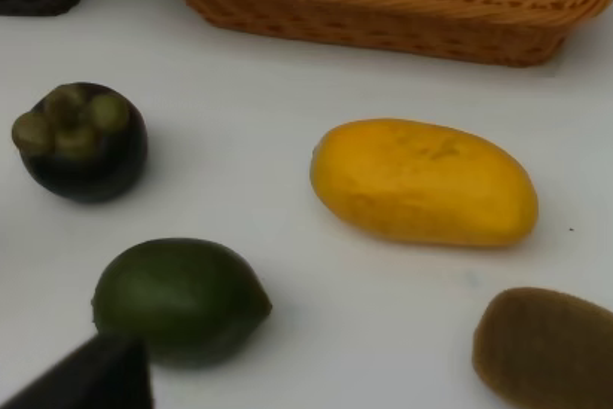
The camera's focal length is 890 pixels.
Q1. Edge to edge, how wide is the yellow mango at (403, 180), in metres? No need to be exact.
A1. 0.06

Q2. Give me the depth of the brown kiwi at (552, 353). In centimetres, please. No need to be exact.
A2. 38

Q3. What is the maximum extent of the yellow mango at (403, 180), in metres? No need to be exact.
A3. 0.12

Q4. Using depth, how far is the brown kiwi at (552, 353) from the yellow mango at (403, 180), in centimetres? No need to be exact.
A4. 11

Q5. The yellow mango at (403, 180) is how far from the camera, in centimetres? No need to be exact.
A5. 43

